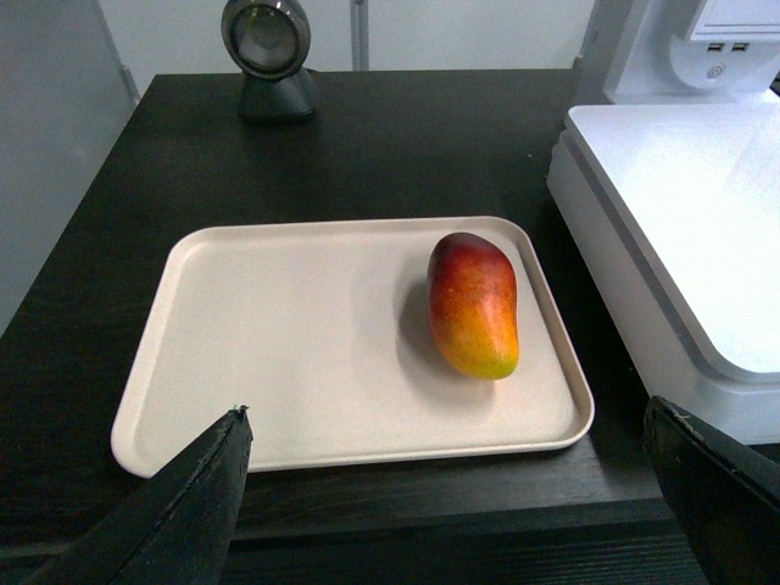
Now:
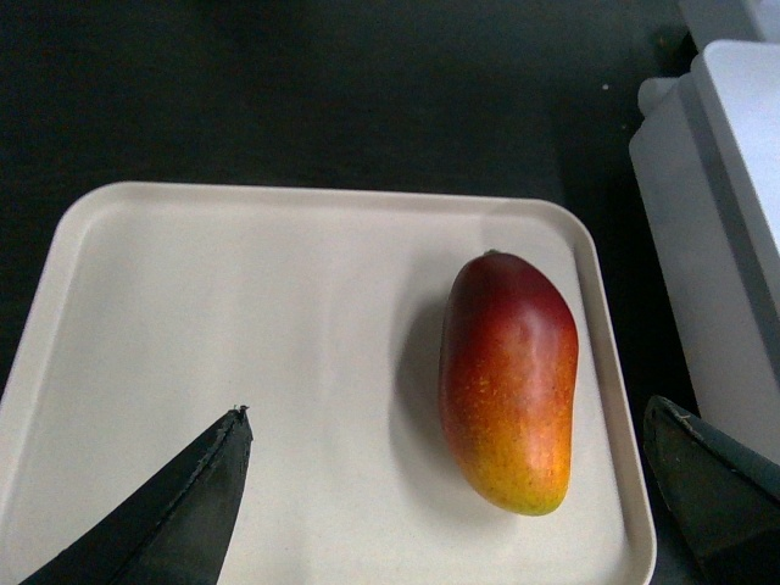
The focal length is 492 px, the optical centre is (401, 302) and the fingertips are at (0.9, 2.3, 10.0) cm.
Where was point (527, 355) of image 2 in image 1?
[477, 273]
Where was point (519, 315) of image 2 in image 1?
[472, 254]
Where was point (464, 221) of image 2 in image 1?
[438, 234]
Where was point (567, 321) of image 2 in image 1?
[504, 259]
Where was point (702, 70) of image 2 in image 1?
[570, 122]
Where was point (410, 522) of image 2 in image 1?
[417, 407]
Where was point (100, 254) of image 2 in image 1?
[195, 270]
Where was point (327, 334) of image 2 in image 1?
[349, 304]
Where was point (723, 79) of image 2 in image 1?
[583, 125]
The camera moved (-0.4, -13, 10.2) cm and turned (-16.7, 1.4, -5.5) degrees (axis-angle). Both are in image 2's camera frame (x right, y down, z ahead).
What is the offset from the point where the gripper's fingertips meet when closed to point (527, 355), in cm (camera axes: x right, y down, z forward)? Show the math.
Match in image 1: (477, 273)
Lens distortion: small
With the camera's turn undone = (477, 273) rotated by (16.7, -1.4, 5.5) degrees = (479, 130)
Parallax in y = 130 - 355 = -225 px
Pixels from centre = 130 - 302 = -172 px
Depth = (focal length * move down - pixels from centre * move ahead) / parallax = (492 * (-13) - (-172) * 10.2) / (-225) = (-6396 - (-1754.4)) / (-225) = -4641.6 / (-225) = 20.6 cm
Right of the camera = (x - centre x) * depth / focal length = (527 - 401) * 20.6 / 492 = 5.3 cm
Down from the camera = (y - centre y) * depth / focal length = (355 - 302) * 20.6 / 492 = 2.2 cm
Offset = (right, down, depth) - fingertips = (5.3, 2.2, 20.6) - (0.9, 2.3, 10.0) = (4.4, -0.1, 10.6) cm
Between the fingers? no
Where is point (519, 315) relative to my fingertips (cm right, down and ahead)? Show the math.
Match in image 1: (472, 254)
Lens distortion: small
With the camera's turn undone = (472, 254) rotated by (16.7, -1.4, 5.5) degrees = (476, 108)
Parallax in y = 108 - 315 = -207 px
Pixels from centre = 108 - 302 = -194 px
Depth = (focal length * move down - pixels from centre * move ahead) / parallax = (492 * (-13) - (-194) * 10.2) / (-207) = (-6396 - (-1978.8)) / (-207) = -4417.2 / (-207) = 21.3 cm
Right of the camera = (x - centre x) * depth / focal length = (519 - 401) * 21.3 / 492 = 5.1 cm
Down from the camera = (y - centre y) * depth / focal length = (315 - 302) * 21.3 / 492 = 0.6 cm
Offset = (right, down, depth) - fingertips = (5.1, 0.6, 21.3) - (0.9, 2.3, 10.0) = (4.2, -1.7, 11.3) cm
Between the fingers? no
